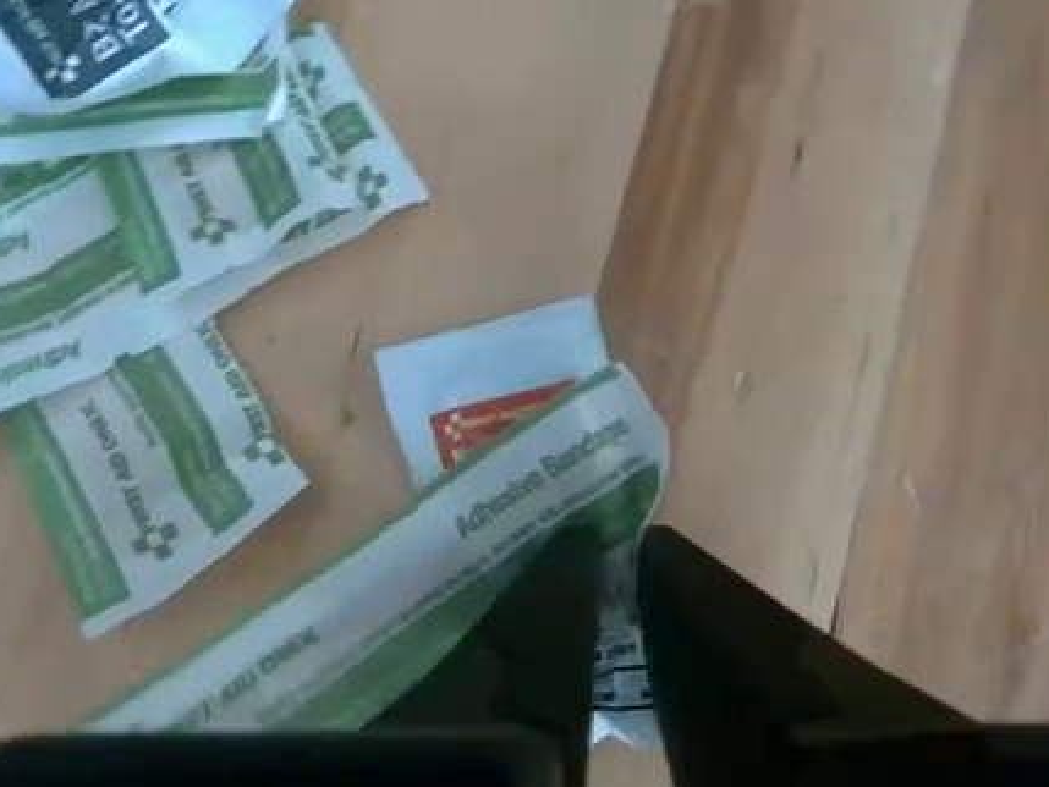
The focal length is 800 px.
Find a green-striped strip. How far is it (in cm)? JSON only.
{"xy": [86, 563], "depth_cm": 9.8}
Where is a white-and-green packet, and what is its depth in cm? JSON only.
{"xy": [157, 468], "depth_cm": 9.8}
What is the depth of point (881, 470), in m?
0.106
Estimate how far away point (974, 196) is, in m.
0.109
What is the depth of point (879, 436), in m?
0.106
